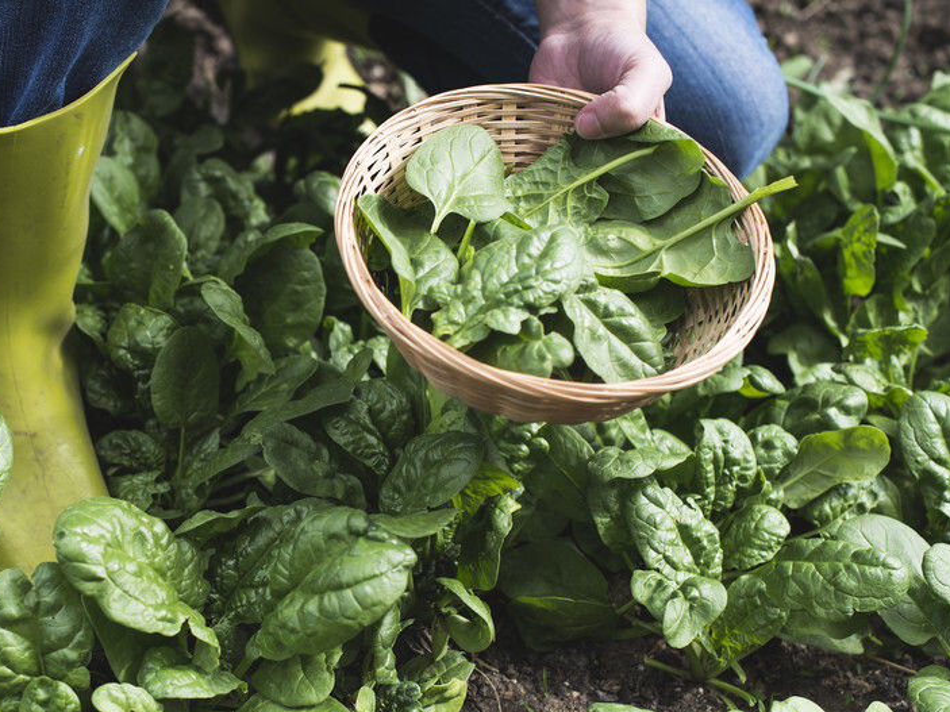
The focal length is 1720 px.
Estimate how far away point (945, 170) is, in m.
1.29
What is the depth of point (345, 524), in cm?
93.5
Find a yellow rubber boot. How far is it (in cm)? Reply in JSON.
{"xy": [6, 287], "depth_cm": 104.3}
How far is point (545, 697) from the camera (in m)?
1.05
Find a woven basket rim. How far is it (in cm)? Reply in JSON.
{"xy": [508, 377], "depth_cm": 85.5}
